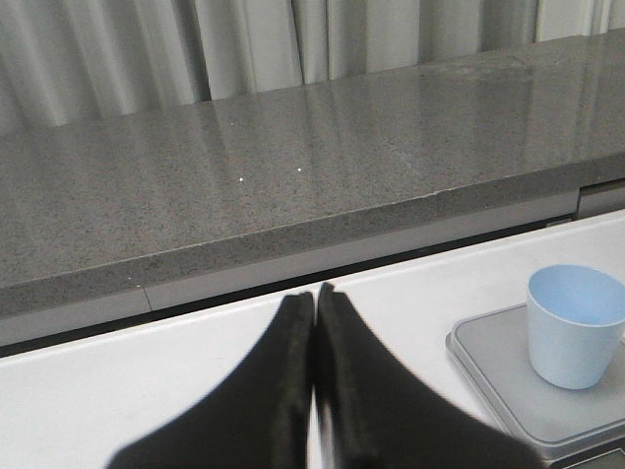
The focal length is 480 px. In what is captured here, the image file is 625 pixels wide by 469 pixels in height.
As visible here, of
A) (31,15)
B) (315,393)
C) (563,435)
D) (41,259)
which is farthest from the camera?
(31,15)

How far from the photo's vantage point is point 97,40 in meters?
1.003

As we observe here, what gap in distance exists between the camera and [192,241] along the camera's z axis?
1.853 ft

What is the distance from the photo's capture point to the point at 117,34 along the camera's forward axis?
999mm

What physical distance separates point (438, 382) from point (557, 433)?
0.116m

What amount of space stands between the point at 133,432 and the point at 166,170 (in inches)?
16.38

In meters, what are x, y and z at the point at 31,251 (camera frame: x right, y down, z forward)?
(-0.341, 0.020, 0.593)

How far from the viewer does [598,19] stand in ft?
3.928

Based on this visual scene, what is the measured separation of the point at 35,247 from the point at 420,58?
0.971 m

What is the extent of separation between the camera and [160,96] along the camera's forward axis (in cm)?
111.5

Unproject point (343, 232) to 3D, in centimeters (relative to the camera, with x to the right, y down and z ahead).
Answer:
(3.8, -0.3, 59.3)

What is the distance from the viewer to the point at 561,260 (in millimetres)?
610

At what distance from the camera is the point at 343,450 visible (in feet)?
0.226

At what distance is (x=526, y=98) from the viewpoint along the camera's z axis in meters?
0.855

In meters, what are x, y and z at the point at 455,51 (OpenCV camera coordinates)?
(0.363, -0.464, 1.213)

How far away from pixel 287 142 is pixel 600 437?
1.940 ft

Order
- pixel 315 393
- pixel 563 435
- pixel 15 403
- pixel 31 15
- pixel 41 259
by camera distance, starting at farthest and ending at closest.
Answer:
pixel 31 15 → pixel 41 259 → pixel 15 403 → pixel 563 435 → pixel 315 393

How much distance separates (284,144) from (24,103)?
0.647 metres

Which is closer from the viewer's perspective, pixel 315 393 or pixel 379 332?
pixel 315 393

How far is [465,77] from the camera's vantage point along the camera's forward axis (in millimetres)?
1019

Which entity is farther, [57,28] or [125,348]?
[57,28]

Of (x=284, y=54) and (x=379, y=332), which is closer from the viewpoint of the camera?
(x=379, y=332)

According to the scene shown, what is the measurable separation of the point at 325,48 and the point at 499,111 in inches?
18.63
